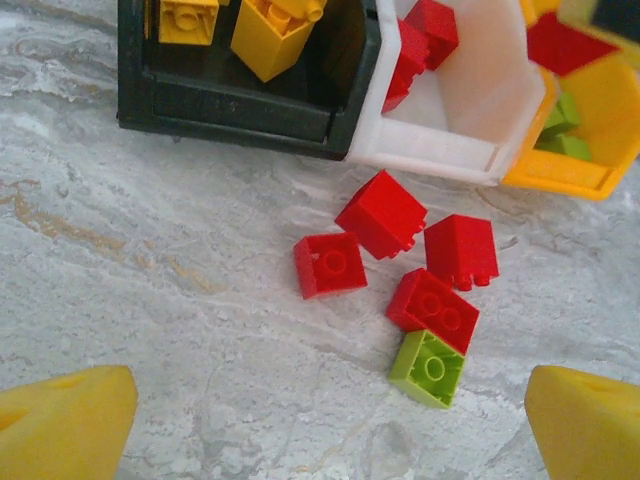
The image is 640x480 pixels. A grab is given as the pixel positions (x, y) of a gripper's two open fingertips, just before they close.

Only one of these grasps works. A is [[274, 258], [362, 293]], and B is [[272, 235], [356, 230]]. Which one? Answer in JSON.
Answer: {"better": "A", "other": "blocked"}

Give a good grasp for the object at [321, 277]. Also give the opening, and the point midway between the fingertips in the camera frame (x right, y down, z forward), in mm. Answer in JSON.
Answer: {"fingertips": [[310, 231], [339, 309]], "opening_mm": 48, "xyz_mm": [0, 17, 227]}

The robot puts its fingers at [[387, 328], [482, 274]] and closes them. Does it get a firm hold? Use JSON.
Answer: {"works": true}

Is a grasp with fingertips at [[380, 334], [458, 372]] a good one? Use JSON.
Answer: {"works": true}

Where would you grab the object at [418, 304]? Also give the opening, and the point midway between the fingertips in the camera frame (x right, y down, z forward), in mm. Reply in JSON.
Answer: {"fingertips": [[375, 303], [484, 288]], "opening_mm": 89, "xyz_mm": [70, 35, 250]}

